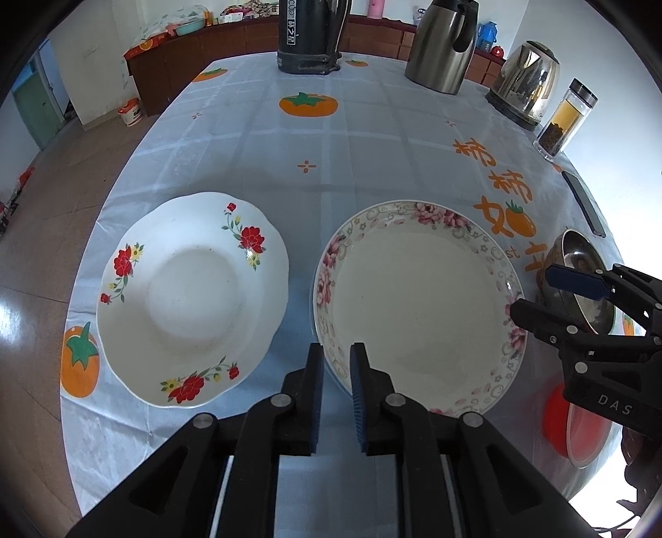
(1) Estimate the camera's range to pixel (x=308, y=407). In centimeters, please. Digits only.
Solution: 7.7
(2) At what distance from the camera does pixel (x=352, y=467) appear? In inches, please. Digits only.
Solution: 6.0
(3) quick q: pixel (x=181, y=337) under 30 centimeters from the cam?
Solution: Yep
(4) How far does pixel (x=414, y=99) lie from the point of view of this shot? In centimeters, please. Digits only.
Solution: 35.9
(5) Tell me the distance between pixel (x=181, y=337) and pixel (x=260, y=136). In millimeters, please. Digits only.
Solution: 256
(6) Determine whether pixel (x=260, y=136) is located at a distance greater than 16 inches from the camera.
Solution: Nope
